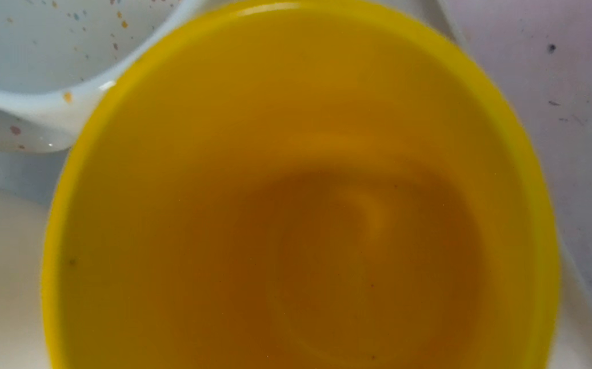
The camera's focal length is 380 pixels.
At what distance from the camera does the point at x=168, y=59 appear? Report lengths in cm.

The point at x=168, y=59 sits about 6.9 cm away.

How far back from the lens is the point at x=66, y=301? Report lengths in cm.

The camera is 6.6 cm from the point at x=66, y=301.

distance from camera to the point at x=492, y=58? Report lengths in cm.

It's roughly 15.3 cm from the lens.

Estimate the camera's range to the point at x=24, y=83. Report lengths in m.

About 0.100 m.

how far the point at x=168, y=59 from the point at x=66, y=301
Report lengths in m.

My estimate is 0.042 m.

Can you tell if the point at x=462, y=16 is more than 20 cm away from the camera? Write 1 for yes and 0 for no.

0

